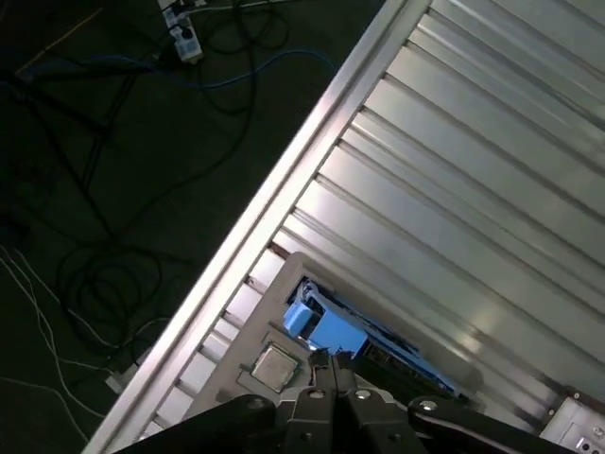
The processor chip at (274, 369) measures three centimetres across.
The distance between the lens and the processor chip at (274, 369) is thirty-four centimetres.
